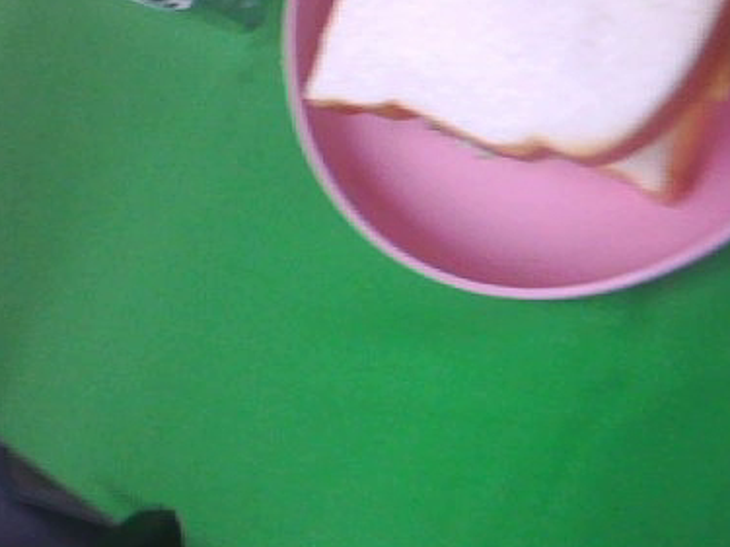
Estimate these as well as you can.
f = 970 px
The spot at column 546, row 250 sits 31 cm from the camera.
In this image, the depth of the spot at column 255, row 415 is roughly 39 cm.
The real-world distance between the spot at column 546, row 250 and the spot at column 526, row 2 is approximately 8 cm.
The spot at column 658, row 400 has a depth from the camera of 30 cm.
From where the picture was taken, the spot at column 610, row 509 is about 31 cm away.
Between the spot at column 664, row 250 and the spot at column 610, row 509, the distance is 9 cm.
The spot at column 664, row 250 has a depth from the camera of 28 cm.
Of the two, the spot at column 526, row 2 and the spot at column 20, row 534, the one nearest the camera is the spot at column 526, row 2.
